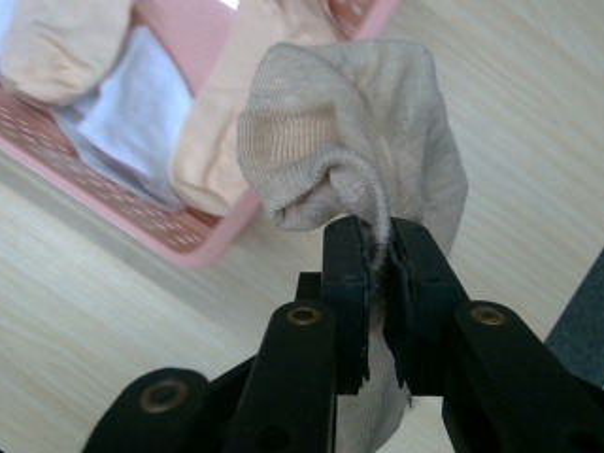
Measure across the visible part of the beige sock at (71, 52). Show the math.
True span ~ 7.6 cm
Edges: (0, 52), (117, 52)
Span in pixels = 117 - 0 = 117 px
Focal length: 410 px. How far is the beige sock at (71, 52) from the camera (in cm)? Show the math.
Distance from the camera = focal length * true span / span in pixels = 410 * 7.6 / 117 = 26.6 cm
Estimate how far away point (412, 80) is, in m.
0.140
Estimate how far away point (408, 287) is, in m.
0.082
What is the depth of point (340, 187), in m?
0.120
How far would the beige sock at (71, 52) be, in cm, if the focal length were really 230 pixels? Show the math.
Distance from the camera = focal length * true span / span in pixels = 230 * 7.6 / 117 = 14.9 cm
